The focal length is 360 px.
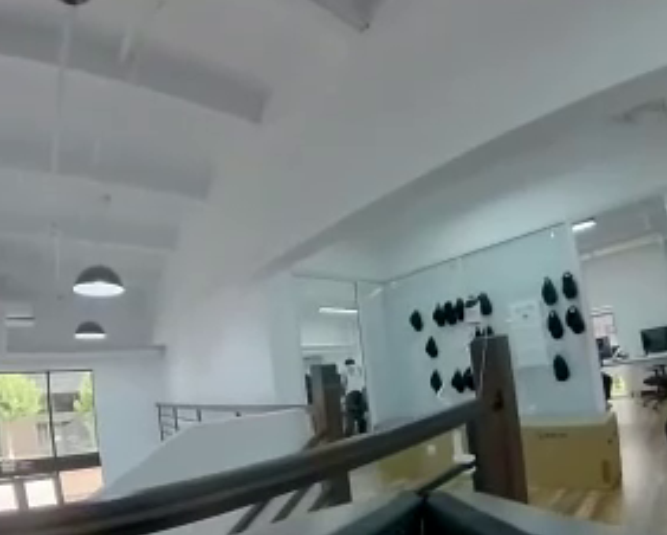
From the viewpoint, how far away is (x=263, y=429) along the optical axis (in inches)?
87.13

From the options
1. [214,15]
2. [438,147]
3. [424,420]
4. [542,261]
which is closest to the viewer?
[424,420]

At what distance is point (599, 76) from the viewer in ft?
3.57

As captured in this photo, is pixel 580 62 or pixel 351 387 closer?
pixel 580 62

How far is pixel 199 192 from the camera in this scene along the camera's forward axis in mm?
4398

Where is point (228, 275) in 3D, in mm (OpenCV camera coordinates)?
(-1059, 71, 3654)

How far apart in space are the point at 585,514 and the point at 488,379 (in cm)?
147.1

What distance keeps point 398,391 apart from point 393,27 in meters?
3.75

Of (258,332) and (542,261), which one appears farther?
(258,332)

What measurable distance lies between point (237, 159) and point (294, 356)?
2.12 metres

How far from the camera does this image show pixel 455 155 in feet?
5.31

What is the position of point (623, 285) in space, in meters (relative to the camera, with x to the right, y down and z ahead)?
(4.943, 0.169, 4.875)

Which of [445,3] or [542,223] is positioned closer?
[445,3]

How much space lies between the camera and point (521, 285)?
123.24 inches

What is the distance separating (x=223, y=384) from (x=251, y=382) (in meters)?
0.72

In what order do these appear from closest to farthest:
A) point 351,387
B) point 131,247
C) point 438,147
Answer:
point 438,147 < point 351,387 < point 131,247

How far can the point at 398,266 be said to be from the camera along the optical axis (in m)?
4.40

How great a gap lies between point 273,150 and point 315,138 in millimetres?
675

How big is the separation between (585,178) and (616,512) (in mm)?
2821

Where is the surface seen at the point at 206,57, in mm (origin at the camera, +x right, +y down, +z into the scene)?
(-1090, -1727, 2840)

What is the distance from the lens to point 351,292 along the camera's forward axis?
15.420 feet

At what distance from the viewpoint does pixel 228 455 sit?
2021 millimetres

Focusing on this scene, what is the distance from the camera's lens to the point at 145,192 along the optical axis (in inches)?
167.48
